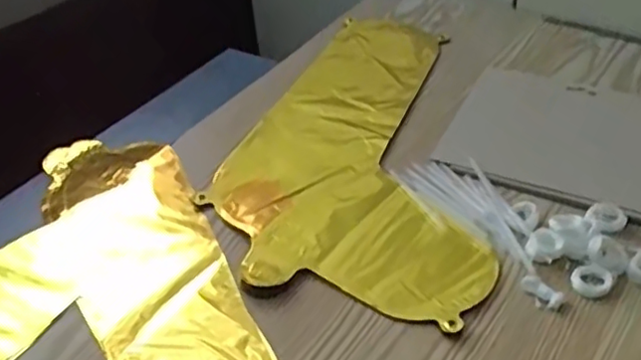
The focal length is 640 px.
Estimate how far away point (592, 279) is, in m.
0.436
